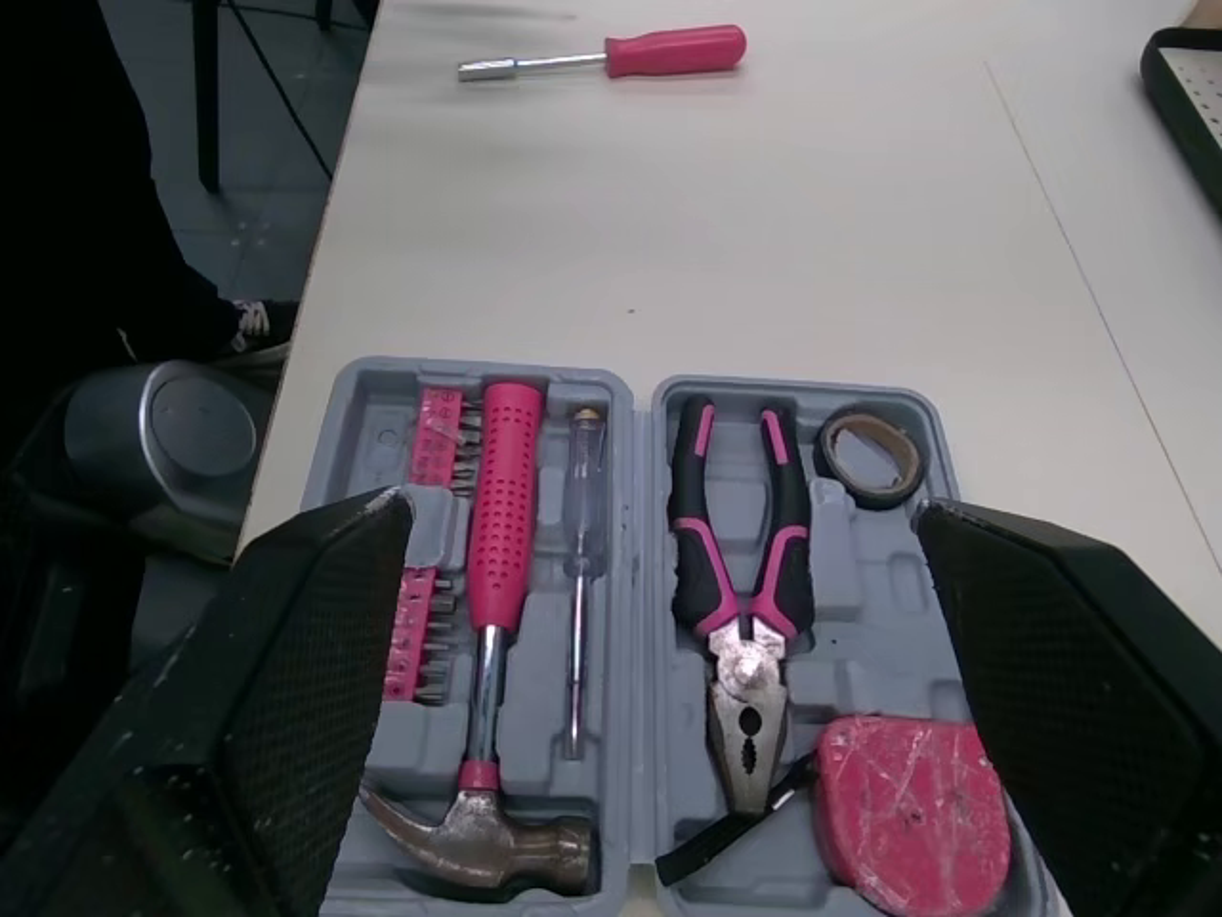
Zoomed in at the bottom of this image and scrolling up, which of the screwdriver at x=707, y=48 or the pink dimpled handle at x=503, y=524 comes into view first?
the pink dimpled handle
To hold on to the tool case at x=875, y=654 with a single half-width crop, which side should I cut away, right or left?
left
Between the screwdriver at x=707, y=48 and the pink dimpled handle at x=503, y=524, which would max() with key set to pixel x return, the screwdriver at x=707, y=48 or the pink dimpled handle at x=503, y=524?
the screwdriver
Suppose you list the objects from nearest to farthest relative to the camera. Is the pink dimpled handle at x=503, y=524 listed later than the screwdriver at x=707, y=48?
no
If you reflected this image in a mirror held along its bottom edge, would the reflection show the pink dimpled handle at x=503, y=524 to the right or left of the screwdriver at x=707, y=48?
left
